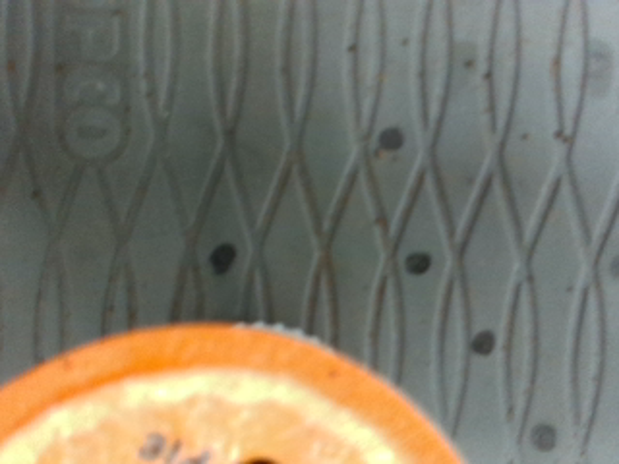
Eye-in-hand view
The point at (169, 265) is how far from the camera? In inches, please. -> Around 3.5 in
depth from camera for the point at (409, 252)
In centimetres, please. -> Around 8.8 cm
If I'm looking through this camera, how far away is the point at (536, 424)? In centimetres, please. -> Around 8.9 cm
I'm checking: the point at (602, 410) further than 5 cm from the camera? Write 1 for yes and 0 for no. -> 1
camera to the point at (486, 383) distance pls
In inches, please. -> Around 3.5 in
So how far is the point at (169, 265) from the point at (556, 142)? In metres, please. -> Around 0.060 m
